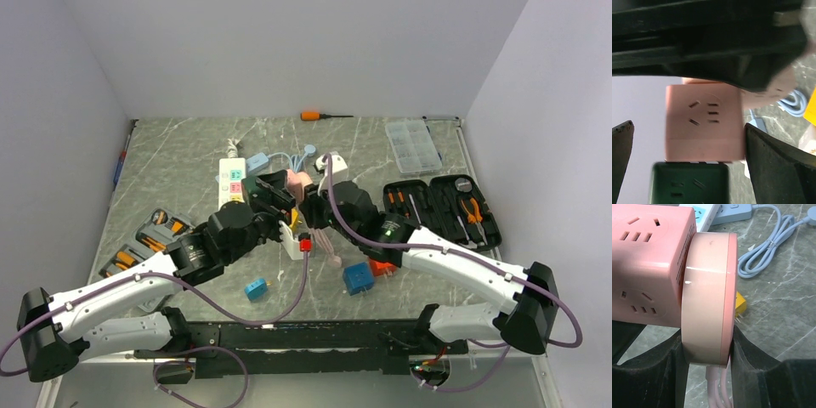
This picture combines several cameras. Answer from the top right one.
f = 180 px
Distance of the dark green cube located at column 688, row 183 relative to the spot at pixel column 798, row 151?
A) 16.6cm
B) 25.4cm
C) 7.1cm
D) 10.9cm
C) 7.1cm
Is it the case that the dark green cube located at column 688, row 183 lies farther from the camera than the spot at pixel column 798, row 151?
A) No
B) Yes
B) Yes
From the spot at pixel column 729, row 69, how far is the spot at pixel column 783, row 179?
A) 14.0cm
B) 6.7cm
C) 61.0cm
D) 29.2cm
B) 6.7cm
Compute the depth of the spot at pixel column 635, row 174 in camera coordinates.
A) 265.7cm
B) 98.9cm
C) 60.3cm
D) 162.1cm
C) 60.3cm
